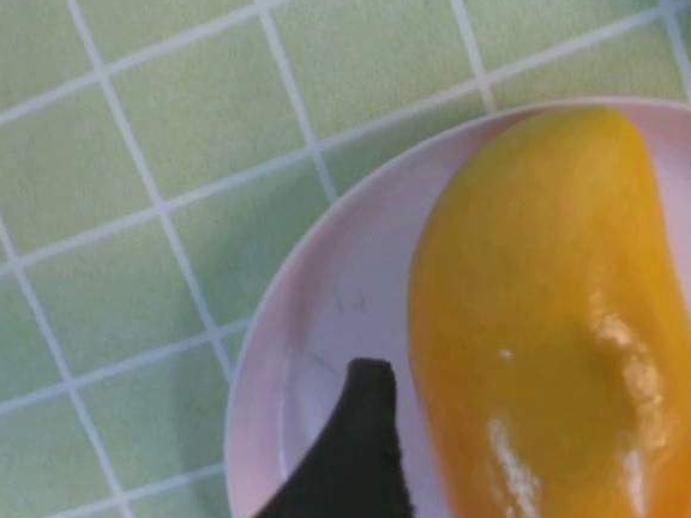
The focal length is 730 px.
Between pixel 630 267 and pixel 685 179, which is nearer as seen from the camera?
pixel 630 267

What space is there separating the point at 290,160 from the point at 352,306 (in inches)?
1.80

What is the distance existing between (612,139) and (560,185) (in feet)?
0.06

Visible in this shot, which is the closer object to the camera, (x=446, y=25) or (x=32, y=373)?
(x=446, y=25)

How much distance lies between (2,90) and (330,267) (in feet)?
0.36

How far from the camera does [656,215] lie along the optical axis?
0.16 m

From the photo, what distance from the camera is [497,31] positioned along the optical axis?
0.20 meters

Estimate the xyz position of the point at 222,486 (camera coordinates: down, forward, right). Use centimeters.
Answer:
(7.2, 22.9, -3.9)

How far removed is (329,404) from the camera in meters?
0.22

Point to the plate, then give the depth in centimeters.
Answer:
(346, 308), 21.0 centimeters

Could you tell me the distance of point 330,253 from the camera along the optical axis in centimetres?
20.0

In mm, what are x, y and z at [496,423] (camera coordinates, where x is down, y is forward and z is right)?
(34, 152, 31)

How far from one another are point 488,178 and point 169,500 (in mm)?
148

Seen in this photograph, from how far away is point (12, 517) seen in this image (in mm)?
240

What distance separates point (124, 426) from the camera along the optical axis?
0.754ft

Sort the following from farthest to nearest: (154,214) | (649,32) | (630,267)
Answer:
(154,214)
(649,32)
(630,267)

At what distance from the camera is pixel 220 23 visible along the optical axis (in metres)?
0.20

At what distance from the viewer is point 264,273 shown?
0.22m
